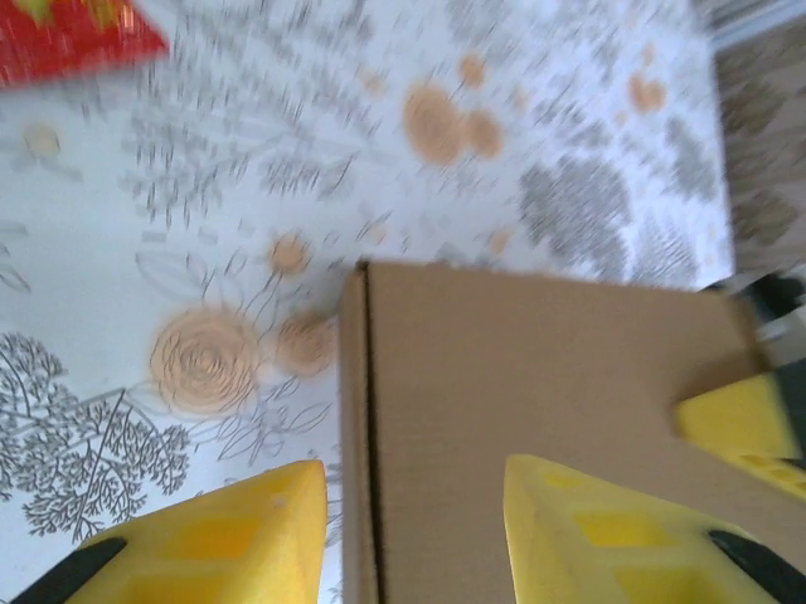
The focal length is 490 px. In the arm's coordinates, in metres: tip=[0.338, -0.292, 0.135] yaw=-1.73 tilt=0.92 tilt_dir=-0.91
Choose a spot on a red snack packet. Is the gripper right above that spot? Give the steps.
Red snack packet: at (52, 38)
Going straight down, the gripper lands at: (207, 438)
Offset right in the picture ~ -0.060 m
Offset up in the picture ~ 0.125 m
Picture right, in the arm's axes = (cos(yaw), sin(yaw)) = (cos(-1.73), sin(-1.73)) = (-0.159, -0.987)
Picture up, in the arm's axes = (-sin(yaw), cos(yaw)) = (0.987, -0.159)
Move = offset right * picture right + offset up * picture up = -0.060 * (-0.159, -0.987) + 0.125 * (0.987, -0.159) = (0.133, 0.039) m
Target = tip + move = (0.338, -0.292) + (0.133, 0.039) = (0.471, -0.253) m
Length of the move = sqrt(0.133**2 + 0.039**2) = 0.139 m
Lined up (within 0.02 m)? 0.139 >= 0.02, so no
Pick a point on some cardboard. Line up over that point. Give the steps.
Cardboard: at (471, 368)
Going straight down, the gripper lands at: (207, 438)
Offset right in the picture ~ 0.076 m
Offset up in the picture ~ 0.024 m
Picture right, in the arm's axes = (cos(yaw), sin(yaw)) = (cos(-1.73), sin(-1.73)) = (-0.159, -0.987)
Picture up, in the arm's axes = (-sin(yaw), cos(yaw)) = (0.987, -0.159)
Move = offset right * picture right + offset up * picture up = 0.076 * (-0.159, -0.987) + 0.024 * (0.987, -0.159) = (0.012, -0.079) m
Target = tip + move = (0.338, -0.292) + (0.012, -0.079) = (0.350, -0.371) m
Length of the move = sqrt(0.012**2 + (-0.079)**2) = 0.080 m
Lined up before moving (within 0.02 m)? 0.080 >= 0.02, so no
